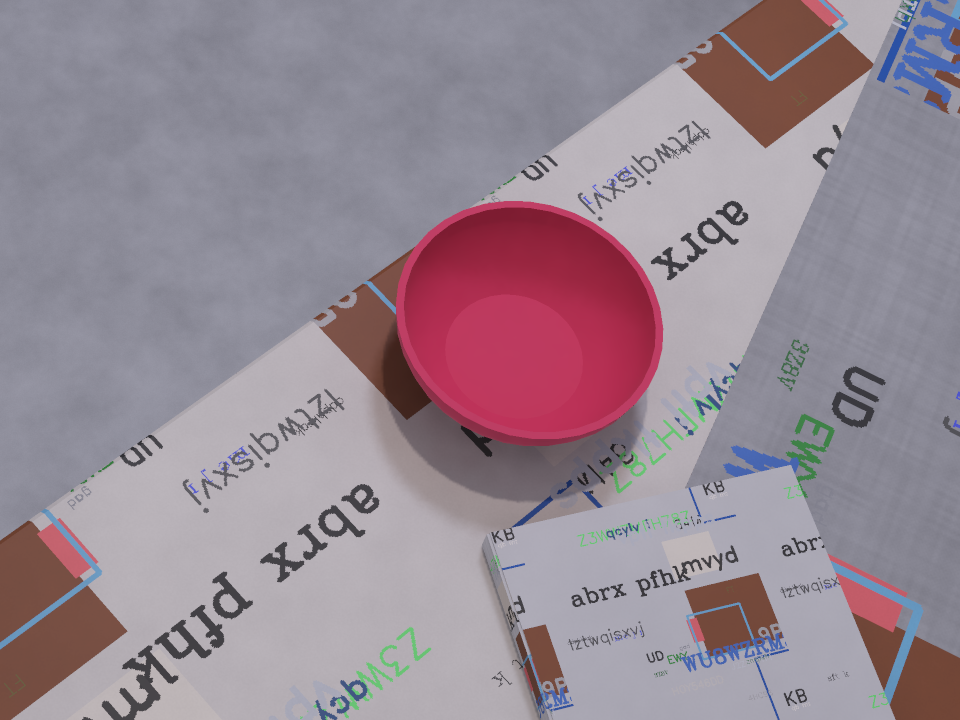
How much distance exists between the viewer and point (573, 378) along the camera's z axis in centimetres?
82.9

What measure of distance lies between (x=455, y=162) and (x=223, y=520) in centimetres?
119.6

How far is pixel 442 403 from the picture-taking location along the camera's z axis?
0.780 meters

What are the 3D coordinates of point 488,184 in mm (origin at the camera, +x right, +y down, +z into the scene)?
(8, -162, 1941)

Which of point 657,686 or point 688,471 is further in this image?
point 688,471

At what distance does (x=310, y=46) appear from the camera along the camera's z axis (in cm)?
197.7

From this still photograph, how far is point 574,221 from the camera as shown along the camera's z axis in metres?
0.827

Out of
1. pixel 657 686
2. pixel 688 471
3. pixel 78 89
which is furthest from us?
pixel 78 89

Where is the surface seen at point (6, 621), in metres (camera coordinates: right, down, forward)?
(-0.167, 0.092, 0.743)

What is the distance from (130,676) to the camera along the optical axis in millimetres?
742

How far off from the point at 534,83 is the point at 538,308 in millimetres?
1190

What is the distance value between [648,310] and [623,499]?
7.4cm

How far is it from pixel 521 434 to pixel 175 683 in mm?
154

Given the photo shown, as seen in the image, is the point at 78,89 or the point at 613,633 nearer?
the point at 613,633

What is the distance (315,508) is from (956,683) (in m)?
0.252

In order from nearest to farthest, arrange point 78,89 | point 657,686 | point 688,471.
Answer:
1. point 657,686
2. point 688,471
3. point 78,89

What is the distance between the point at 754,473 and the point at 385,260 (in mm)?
1091

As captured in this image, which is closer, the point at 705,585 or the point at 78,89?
the point at 705,585

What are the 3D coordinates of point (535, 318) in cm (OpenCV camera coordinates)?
(2.2, -1.7, 83.9)

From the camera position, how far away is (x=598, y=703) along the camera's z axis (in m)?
0.758

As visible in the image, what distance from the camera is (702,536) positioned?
79.8cm

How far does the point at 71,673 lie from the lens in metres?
0.739

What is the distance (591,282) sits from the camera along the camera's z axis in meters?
0.837
